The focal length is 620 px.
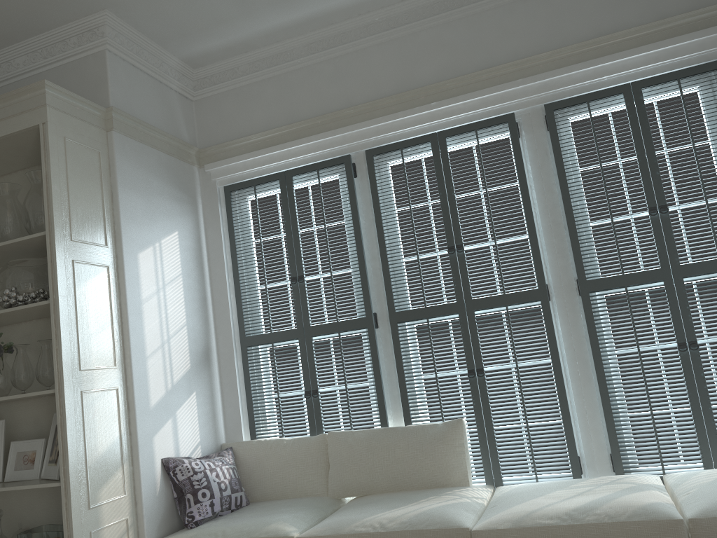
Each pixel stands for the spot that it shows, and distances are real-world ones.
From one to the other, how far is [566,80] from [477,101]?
474 millimetres

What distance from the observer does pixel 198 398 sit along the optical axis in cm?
357

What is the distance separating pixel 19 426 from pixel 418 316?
219cm

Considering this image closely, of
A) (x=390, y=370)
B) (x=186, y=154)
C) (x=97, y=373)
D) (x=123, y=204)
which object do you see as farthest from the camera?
(x=186, y=154)

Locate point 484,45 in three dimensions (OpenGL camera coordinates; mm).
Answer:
(707, 1248, -3475)

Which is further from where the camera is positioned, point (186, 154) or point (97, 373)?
point (186, 154)

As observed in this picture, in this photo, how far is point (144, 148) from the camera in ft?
11.5

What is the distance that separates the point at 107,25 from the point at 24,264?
1.36 metres

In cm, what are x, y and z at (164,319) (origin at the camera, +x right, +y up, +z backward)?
(-107, -27, -341)

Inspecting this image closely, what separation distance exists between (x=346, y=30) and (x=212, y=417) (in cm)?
244

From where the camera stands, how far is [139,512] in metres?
2.99

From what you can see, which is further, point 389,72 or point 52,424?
point 389,72

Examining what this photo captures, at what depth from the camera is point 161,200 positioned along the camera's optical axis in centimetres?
358

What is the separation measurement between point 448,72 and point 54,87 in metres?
2.06

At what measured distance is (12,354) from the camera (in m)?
3.34

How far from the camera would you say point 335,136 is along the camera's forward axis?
3.70 meters

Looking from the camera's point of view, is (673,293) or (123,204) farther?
(123,204)

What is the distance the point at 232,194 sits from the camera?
397 cm

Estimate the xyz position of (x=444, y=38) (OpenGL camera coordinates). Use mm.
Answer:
(495, 1318, -3558)

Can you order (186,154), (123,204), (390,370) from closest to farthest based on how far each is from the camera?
(123,204) < (390,370) < (186,154)

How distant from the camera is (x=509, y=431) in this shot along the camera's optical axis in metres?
3.21

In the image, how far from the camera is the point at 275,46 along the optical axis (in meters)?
3.85

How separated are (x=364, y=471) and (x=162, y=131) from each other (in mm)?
2239
